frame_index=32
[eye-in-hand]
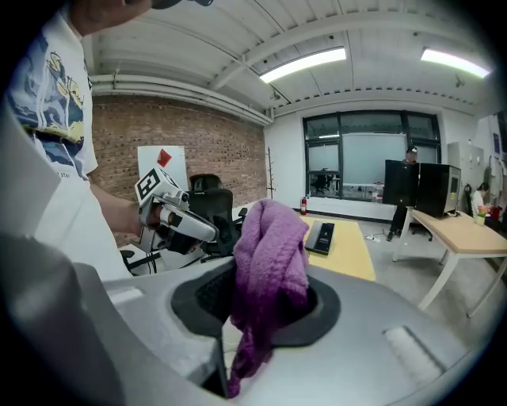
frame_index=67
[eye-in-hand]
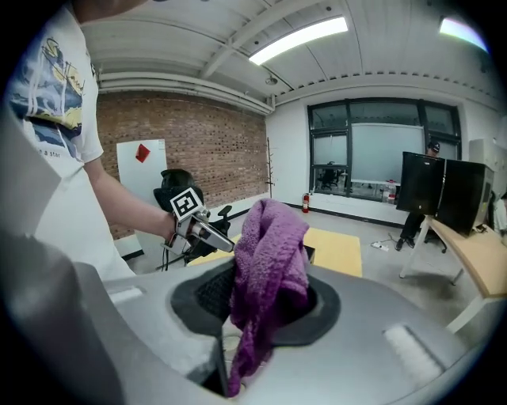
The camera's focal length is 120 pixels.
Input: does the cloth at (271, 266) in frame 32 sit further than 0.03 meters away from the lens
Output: Yes.
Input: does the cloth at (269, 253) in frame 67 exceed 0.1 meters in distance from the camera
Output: No.
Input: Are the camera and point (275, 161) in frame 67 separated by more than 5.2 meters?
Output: No.
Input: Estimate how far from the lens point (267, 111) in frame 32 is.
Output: 2.60 meters.
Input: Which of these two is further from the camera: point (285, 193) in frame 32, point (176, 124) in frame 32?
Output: Point (285, 193) in frame 32.
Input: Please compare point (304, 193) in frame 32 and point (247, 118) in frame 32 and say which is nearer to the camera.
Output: Point (247, 118) in frame 32.
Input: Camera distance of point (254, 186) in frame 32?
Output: 2.92 meters.
